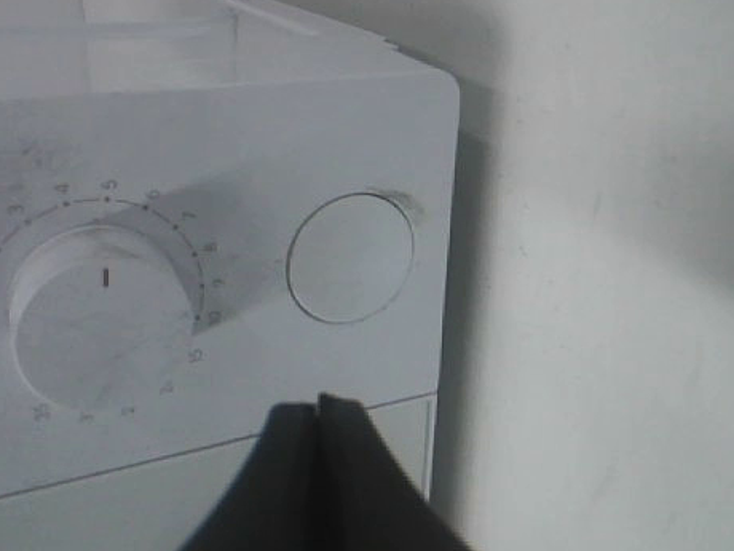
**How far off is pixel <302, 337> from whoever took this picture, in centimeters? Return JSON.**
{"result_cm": 20.6}

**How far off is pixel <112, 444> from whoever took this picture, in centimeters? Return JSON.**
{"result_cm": 19.4}

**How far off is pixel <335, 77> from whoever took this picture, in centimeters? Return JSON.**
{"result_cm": 18.7}

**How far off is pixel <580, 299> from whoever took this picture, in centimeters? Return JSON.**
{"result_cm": 19.6}

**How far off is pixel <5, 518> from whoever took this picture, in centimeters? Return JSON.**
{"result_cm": 19.0}

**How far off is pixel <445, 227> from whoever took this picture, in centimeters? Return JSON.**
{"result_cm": 21.3}

